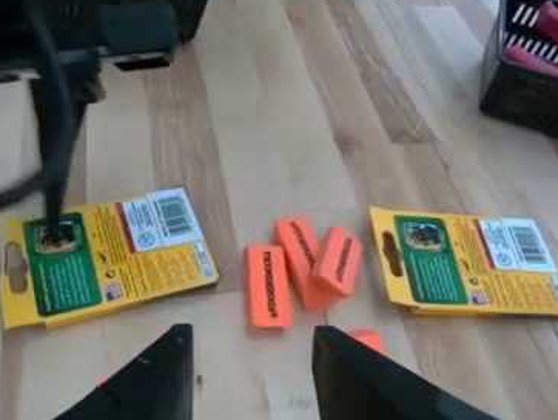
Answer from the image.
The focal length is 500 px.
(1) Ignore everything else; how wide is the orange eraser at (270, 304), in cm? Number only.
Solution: 2.3
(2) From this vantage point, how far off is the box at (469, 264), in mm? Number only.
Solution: 303
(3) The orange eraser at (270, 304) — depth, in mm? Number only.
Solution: 273
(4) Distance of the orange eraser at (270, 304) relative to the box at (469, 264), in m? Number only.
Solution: 0.129
